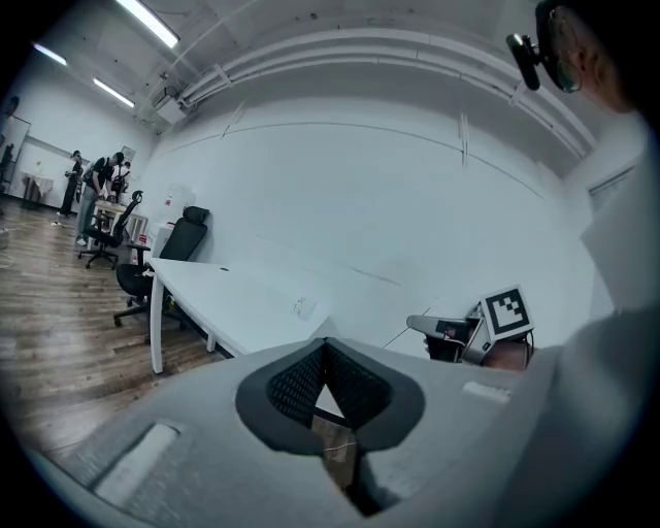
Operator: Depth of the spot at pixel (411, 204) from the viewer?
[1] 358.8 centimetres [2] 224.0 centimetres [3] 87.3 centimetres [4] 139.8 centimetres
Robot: 3
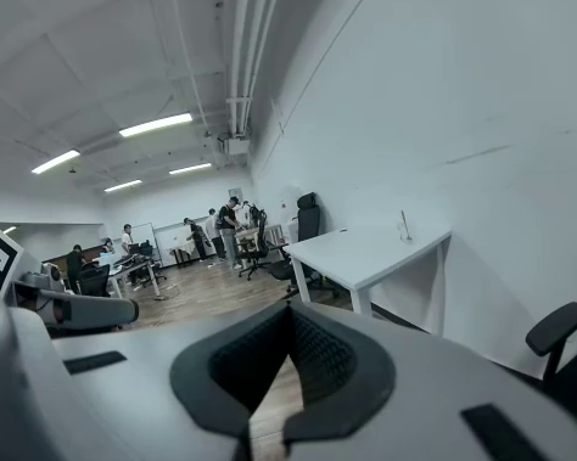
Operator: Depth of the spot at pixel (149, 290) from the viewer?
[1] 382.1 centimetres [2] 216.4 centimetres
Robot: 1
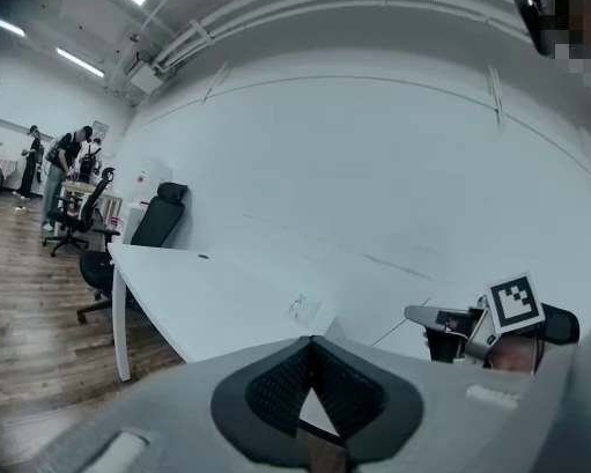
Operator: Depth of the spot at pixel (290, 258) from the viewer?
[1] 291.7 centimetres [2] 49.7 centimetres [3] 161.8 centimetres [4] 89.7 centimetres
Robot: 4
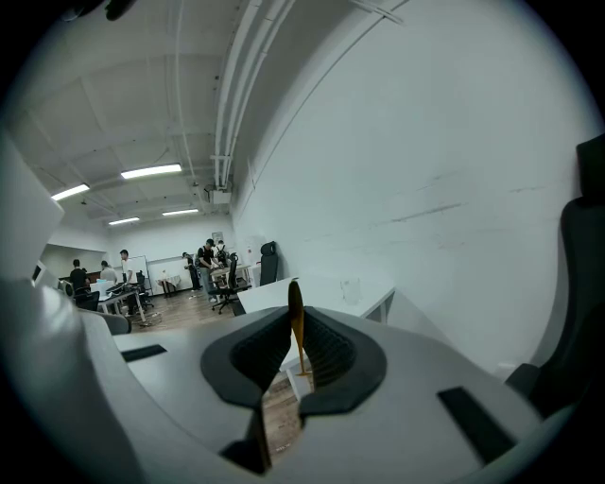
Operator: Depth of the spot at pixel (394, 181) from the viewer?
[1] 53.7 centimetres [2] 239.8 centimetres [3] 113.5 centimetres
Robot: 1
